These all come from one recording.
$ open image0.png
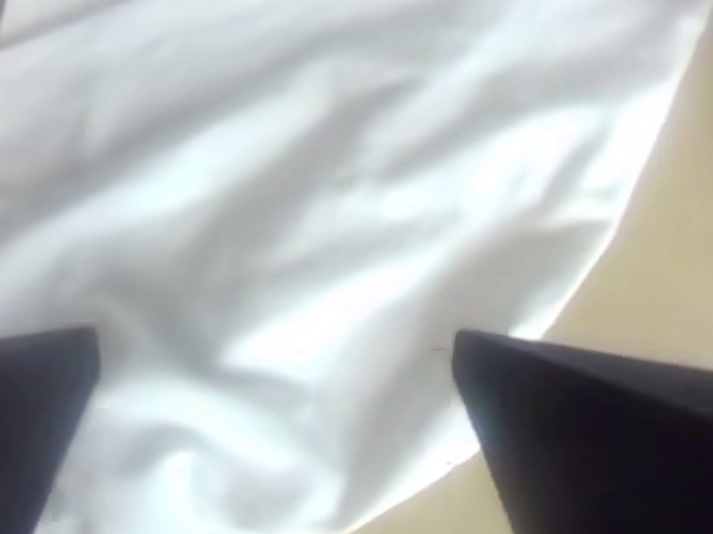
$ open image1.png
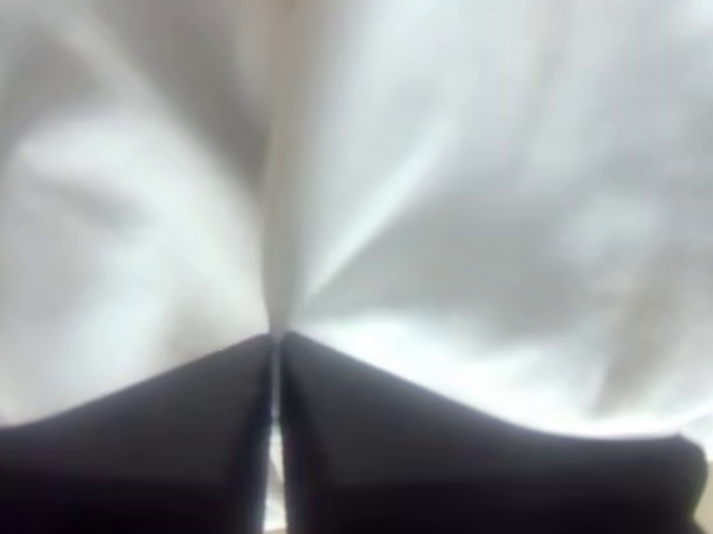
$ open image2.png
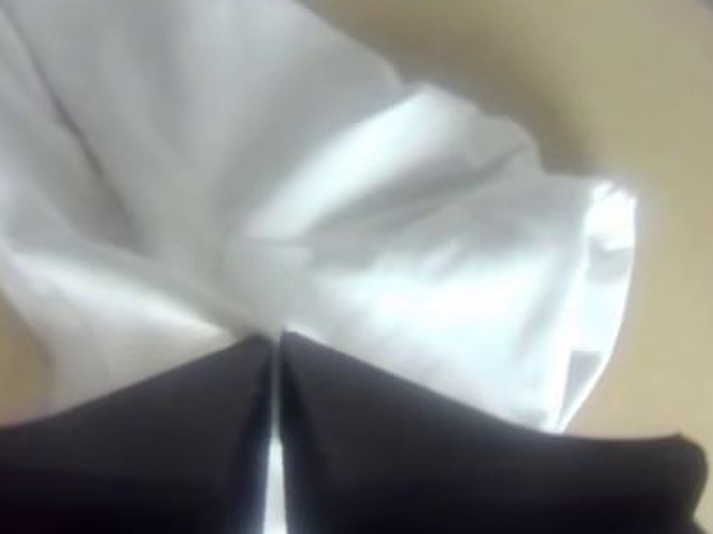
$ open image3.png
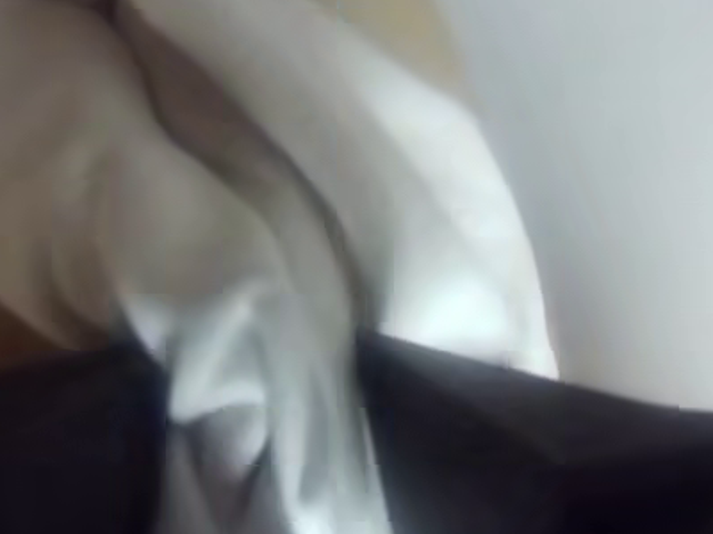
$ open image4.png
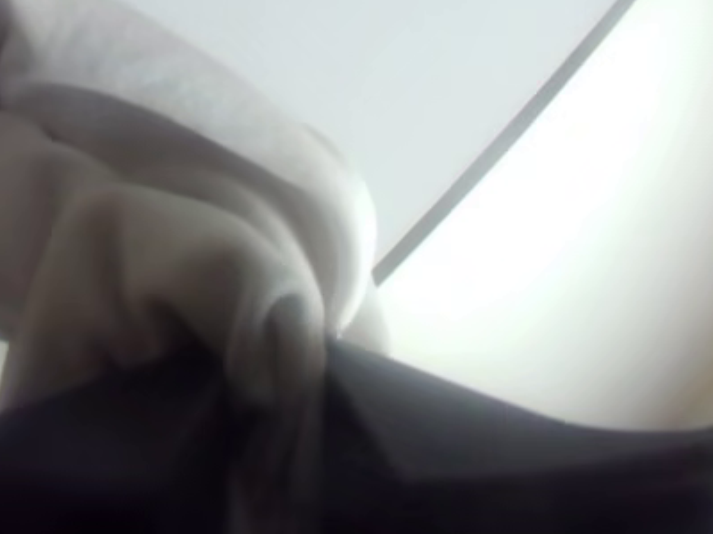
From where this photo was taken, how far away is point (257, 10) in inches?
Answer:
About 16.7 inches.
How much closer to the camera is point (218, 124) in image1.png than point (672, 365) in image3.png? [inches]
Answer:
14.4 inches.
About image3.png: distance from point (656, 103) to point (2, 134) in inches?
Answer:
About 21.4 inches.
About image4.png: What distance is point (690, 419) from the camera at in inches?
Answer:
About 50.1 inches.
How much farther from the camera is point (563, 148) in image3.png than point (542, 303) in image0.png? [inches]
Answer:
10.3 inches.
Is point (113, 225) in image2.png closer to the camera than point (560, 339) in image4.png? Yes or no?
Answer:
Yes.
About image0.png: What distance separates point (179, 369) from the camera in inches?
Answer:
About 12.6 inches.
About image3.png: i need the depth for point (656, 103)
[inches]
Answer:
About 20.0 inches.
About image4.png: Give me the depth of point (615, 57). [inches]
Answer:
About 23.1 inches.
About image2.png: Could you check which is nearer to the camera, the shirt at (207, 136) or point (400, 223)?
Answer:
Point (400, 223).
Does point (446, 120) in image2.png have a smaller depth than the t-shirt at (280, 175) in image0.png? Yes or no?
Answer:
Yes.
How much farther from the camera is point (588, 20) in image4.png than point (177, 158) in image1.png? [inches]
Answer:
15.4 inches.
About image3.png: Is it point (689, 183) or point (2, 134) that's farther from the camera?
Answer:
Point (689, 183).
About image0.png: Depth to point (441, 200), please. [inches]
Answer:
About 13.1 inches.
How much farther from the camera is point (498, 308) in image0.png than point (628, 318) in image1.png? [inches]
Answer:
6.3 inches.
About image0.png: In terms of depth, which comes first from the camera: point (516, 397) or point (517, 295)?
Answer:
Point (516, 397).
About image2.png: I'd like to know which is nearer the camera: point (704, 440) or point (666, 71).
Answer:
Point (704, 440).
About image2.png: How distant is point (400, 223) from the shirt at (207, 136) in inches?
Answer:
About 4.9 inches.
